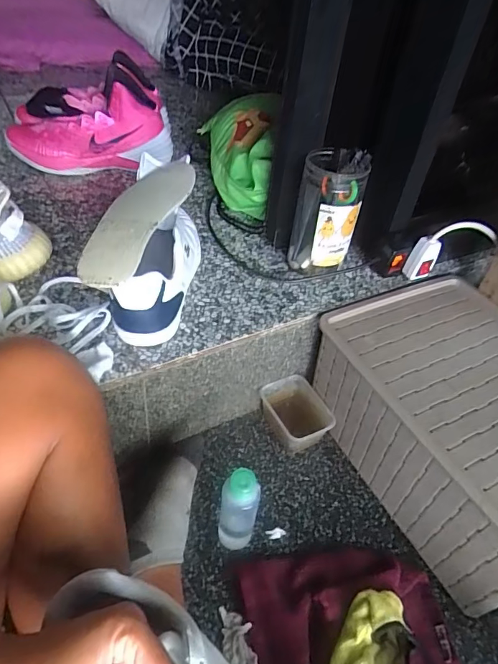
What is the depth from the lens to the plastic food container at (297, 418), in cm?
70.1
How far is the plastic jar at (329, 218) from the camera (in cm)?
67.2
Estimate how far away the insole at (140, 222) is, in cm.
59.1
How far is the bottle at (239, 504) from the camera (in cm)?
54.5
